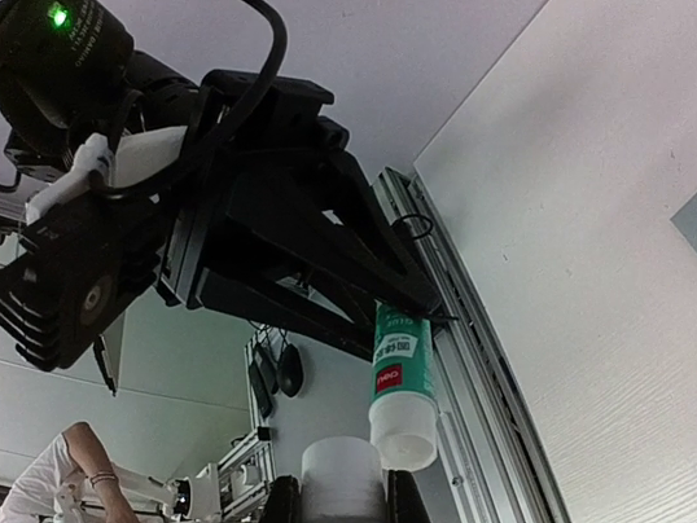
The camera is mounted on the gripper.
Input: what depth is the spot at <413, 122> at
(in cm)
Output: Maybe 65.2 cm.
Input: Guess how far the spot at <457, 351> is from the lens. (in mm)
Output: About 514 mm.
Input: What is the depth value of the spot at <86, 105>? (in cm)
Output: Somewhere near 15.9 cm.
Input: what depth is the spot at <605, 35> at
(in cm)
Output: About 43.4 cm.
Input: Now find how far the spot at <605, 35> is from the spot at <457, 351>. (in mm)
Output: Just about 432 mm.
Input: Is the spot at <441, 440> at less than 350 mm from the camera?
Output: No
